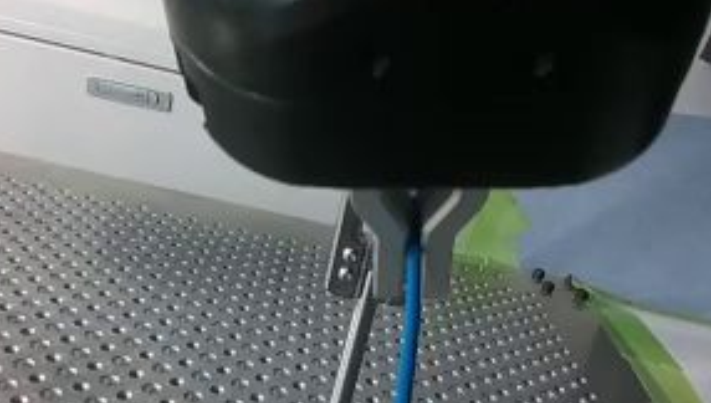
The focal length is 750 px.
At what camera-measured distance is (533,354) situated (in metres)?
0.500

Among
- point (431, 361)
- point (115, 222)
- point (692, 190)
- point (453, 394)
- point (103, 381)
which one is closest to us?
point (103, 381)

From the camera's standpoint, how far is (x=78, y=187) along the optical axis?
23.89 inches

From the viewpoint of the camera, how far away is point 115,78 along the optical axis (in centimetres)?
107.9

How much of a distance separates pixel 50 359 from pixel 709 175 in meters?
0.867

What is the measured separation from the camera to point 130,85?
108.2 cm

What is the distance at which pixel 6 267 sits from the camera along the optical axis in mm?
443

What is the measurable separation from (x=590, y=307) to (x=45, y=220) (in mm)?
427

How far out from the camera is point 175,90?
108.4 centimetres

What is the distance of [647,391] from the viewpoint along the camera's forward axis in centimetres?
48.7

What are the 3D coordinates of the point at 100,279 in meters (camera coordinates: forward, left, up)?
(0.455, 0.154, -0.047)

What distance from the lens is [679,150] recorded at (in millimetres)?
1025

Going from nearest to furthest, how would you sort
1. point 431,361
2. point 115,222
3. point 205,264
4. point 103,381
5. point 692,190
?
point 103,381, point 431,361, point 205,264, point 115,222, point 692,190

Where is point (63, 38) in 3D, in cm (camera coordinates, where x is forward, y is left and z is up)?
(107.4, 40.7, 22.6)

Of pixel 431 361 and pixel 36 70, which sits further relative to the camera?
pixel 36 70

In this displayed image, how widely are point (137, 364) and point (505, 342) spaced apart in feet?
0.827

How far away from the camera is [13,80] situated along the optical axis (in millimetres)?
1080

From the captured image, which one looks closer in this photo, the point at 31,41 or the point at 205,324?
the point at 205,324

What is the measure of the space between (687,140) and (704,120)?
0.083 metres

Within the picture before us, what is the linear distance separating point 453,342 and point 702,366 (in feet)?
0.678

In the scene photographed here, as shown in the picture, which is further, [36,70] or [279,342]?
[36,70]

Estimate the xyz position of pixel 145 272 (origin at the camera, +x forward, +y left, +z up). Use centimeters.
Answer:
(48.1, 13.4, -4.5)

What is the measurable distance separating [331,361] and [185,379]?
89 millimetres
